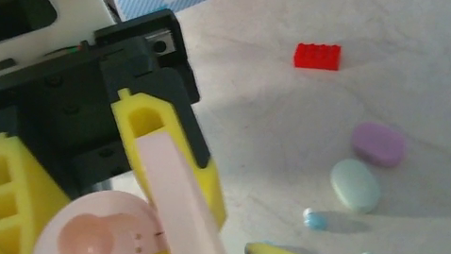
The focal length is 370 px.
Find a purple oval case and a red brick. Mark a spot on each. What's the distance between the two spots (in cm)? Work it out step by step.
Purple oval case: pixel (378, 143), depth ≈ 41.6 cm
Red brick: pixel (316, 57), depth ≈ 52.6 cm
Gap across the image ≈ 12.4 cm
Depth gap = 52.6 − 41.6 = 11.0 cm
Straight-line distance = √(gap across the image² + depth gap²) = √(12.4² + 11.0²) = 16.6 cm
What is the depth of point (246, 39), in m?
0.62
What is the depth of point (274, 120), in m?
0.50
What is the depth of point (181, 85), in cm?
12.8
